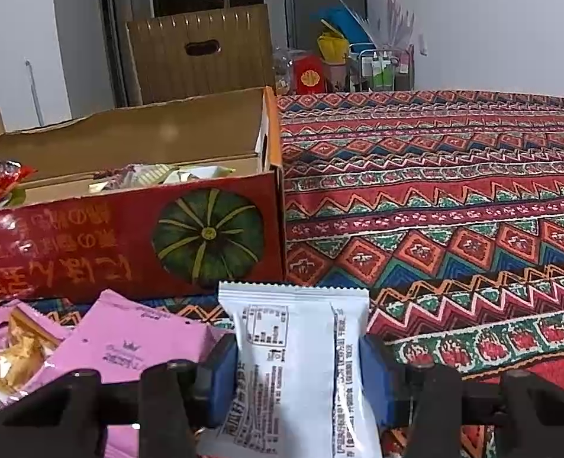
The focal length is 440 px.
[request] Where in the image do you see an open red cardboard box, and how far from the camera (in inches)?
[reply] x=74, y=245, 8.7 in
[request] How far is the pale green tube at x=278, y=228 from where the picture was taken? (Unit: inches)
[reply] Not in view
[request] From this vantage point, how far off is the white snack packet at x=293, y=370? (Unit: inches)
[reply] 4.9
